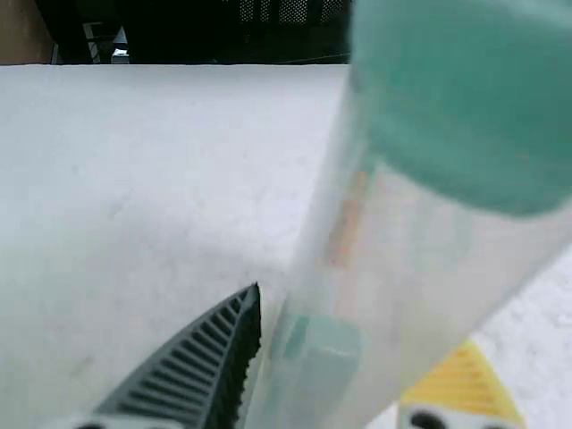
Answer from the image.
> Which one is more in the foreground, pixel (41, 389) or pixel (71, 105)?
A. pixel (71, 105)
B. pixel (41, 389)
B.
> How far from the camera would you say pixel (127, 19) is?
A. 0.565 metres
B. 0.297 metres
A.
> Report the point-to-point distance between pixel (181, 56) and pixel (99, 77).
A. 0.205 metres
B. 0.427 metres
A.
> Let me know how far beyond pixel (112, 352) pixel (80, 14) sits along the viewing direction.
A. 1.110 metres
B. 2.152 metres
A.
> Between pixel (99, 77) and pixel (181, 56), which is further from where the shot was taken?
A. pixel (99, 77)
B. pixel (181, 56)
B.
